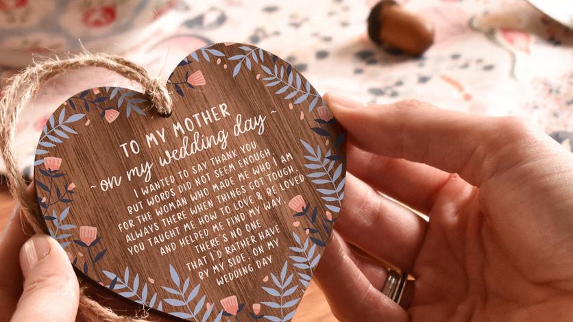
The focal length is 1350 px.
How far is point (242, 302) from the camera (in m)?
0.422
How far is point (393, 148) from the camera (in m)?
0.449
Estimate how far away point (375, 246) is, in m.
0.482
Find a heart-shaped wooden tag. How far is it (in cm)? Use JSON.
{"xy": [199, 192], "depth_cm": 42.4}
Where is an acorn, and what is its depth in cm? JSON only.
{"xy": [399, 29], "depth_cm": 55.0}
